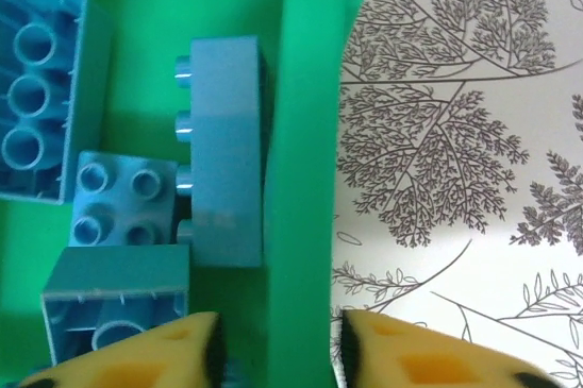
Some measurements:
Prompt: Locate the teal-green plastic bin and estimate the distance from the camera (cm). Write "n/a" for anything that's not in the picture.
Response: [302, 130], 6.7 cm

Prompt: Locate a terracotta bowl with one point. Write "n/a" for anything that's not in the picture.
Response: n/a

